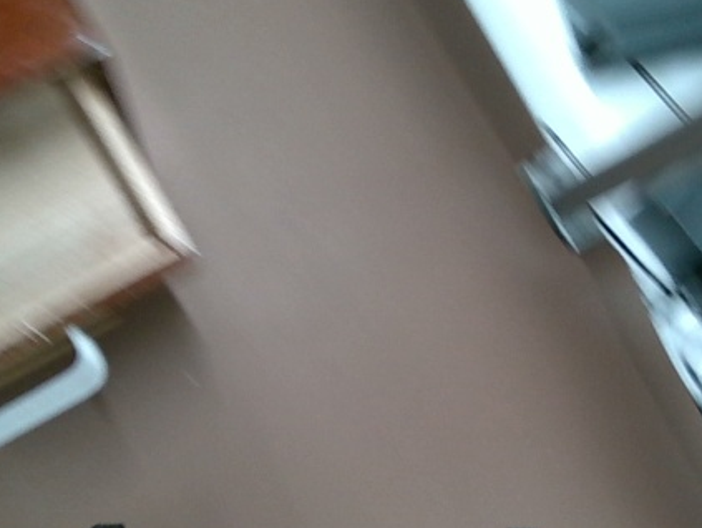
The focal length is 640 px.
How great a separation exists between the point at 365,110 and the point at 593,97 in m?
0.204

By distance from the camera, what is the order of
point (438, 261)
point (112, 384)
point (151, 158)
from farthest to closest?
point (438, 261), point (151, 158), point (112, 384)

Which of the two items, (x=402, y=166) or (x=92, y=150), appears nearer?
(x=92, y=150)

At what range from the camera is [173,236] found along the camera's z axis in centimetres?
37.0

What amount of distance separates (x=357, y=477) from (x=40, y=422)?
10.55 inches

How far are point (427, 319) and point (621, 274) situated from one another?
0.702 ft

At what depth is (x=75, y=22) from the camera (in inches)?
14.23

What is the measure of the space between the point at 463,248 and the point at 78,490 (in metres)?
0.399

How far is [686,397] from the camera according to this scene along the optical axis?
638 mm

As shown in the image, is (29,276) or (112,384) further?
(112,384)

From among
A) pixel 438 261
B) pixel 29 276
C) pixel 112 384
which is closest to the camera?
pixel 29 276

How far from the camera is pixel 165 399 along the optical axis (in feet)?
1.764

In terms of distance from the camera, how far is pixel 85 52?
0.364 metres

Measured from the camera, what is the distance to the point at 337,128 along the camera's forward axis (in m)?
0.612

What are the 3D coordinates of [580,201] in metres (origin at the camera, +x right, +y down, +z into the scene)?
(0.188, -0.051, 0.528)

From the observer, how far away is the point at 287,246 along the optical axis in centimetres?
58.3

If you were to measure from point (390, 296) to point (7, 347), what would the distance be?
1.094 ft

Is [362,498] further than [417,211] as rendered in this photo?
No

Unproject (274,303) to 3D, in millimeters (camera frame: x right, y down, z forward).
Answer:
(-67, 35, 571)

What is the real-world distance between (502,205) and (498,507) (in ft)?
0.947

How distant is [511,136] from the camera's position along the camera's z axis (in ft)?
2.127

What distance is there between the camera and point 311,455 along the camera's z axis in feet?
1.817

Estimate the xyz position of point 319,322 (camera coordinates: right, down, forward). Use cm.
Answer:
(-2.8, 5.3, 57.6)
